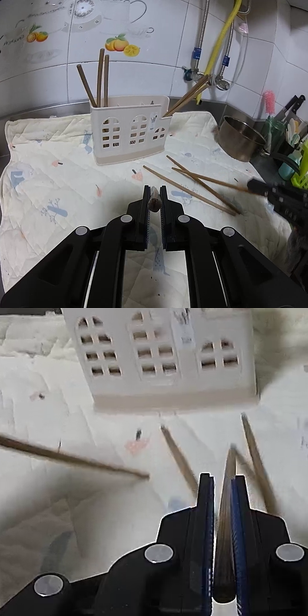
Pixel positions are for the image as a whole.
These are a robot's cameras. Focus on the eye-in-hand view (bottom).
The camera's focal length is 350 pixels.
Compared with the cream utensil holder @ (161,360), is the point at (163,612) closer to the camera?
yes

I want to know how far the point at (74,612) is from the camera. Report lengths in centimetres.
7.7 cm

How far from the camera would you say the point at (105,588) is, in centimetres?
7.6 cm

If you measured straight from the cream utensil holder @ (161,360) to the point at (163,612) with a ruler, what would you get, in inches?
11.7 in

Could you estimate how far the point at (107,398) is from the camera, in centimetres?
39.5 cm

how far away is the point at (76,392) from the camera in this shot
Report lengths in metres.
0.458 m

